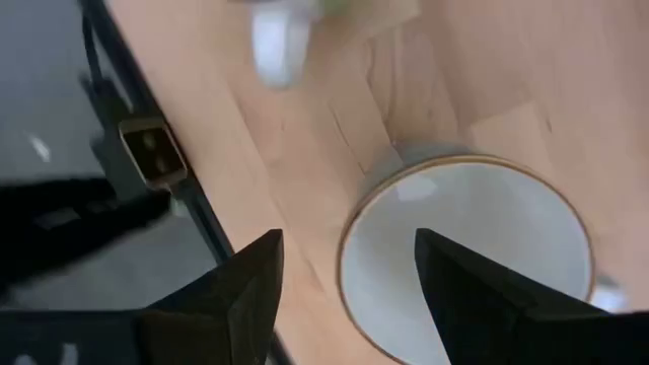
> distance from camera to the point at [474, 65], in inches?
It's about 8.2 in away.
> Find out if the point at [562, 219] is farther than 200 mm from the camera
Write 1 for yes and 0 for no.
0
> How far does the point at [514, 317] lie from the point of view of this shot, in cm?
Maybe 6.1 cm.
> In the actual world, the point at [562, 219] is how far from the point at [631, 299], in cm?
It's about 18.8 cm.
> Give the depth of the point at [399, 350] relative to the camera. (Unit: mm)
About 133 mm.
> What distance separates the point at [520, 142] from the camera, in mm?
About 216 mm.
